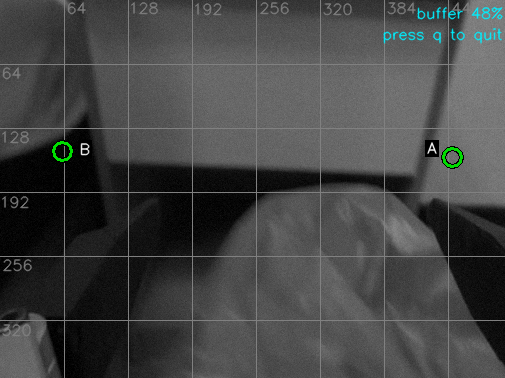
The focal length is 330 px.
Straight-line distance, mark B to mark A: 77 cm.
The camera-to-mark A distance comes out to 73 cm.
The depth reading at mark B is 46 cm.
